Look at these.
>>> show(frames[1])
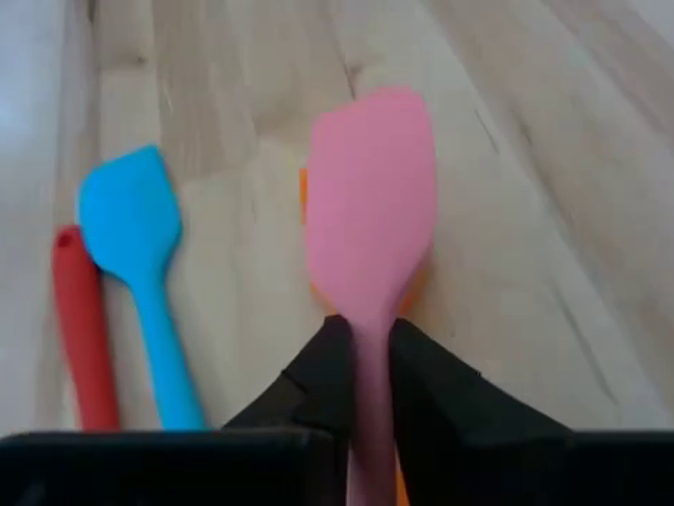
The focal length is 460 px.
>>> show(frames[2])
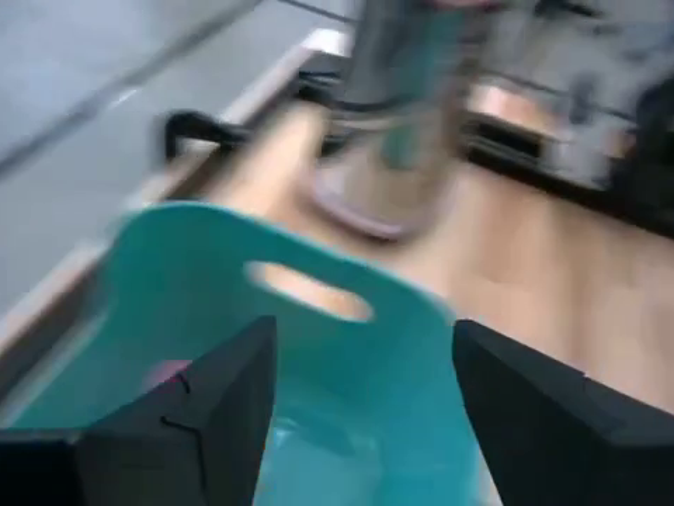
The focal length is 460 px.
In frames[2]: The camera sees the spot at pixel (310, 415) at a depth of 0.292 metres.
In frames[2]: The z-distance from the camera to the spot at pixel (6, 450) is 0.034 metres.
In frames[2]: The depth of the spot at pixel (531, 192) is 0.482 metres.
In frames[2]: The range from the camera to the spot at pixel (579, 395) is 0.068 metres.
